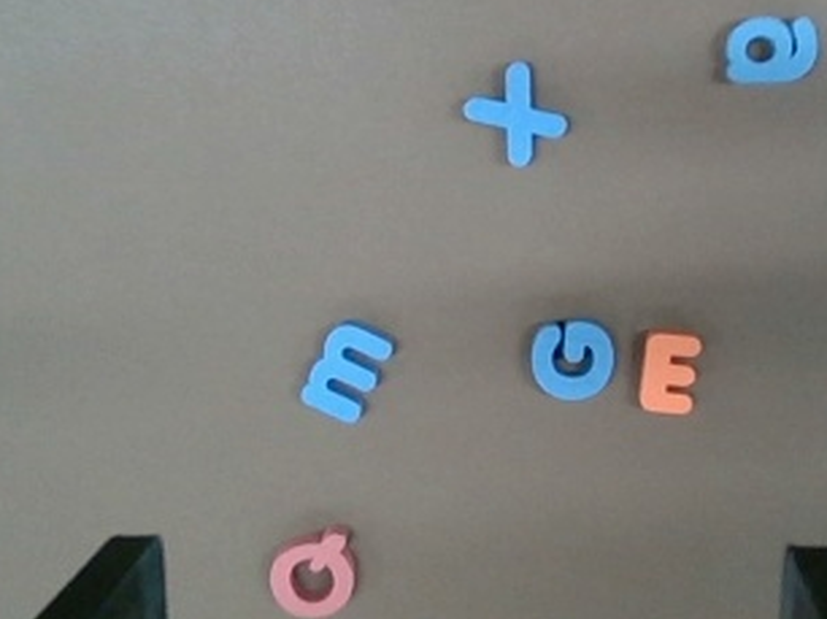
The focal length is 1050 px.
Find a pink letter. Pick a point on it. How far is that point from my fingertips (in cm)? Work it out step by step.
Where the fingertips would meet: at (475, 597), depth ≈ 16.4 cm
Pink letter: at (314, 577), depth ≈ 42.2 cm
Ahead = object depth - fingertip depth = 42.2 - 16.4 = 25.8 cm
Right of the fingertips ≈ -8.1 cm
Down from the fingertips ≈ 9.0 cm
Straight-line distance = √(ahead² + right² + down²) = √(25.8² + (-8.1)² + 9.0²) = 28.5 cm
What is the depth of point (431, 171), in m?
0.400
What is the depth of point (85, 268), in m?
0.399
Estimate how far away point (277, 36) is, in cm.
38.9
